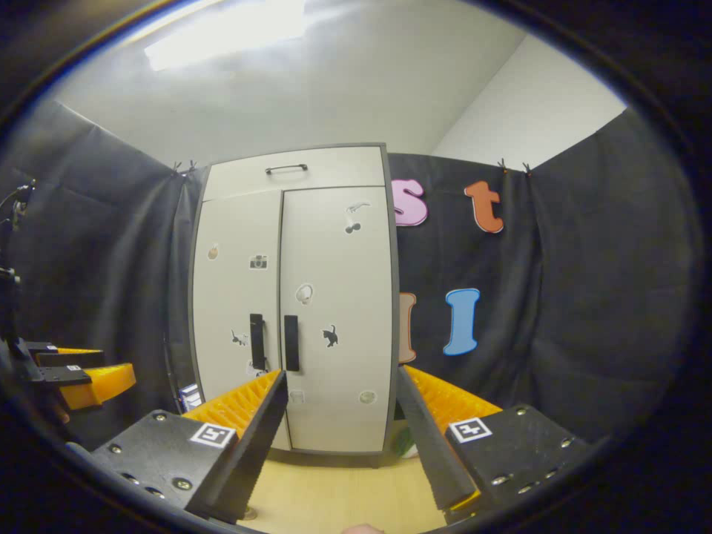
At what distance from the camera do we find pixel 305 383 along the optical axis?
1.576 ft

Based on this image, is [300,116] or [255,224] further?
[300,116]

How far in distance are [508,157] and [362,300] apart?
1631mm

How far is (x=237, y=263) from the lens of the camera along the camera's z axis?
0.50 metres

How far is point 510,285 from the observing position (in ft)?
3.12

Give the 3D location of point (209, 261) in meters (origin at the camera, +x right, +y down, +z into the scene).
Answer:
(-0.361, -0.018, 0.509)

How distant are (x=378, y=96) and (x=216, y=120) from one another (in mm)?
1526

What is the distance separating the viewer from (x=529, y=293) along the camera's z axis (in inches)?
37.03

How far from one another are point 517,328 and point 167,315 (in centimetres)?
158.3

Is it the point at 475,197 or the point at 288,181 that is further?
the point at 475,197

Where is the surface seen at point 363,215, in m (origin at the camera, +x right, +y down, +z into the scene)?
(0.019, -0.137, 0.547)

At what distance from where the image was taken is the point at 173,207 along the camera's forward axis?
0.86 meters

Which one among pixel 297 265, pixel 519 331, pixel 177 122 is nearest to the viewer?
pixel 297 265

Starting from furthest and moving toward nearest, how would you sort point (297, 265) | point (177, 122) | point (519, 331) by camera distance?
point (177, 122)
point (519, 331)
point (297, 265)

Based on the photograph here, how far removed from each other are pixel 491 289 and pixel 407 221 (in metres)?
0.52

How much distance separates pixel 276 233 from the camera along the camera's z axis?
51.3 centimetres

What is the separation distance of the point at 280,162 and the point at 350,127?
195.8 cm

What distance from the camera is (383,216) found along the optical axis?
55.2cm

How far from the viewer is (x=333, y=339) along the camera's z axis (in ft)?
1.64

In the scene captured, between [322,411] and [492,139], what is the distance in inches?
85.39

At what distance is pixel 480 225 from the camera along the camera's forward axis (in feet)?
3.21

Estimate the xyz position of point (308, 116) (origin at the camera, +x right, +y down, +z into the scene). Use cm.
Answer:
(-41.3, -163.2, 181.9)

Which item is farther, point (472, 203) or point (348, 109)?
point (348, 109)
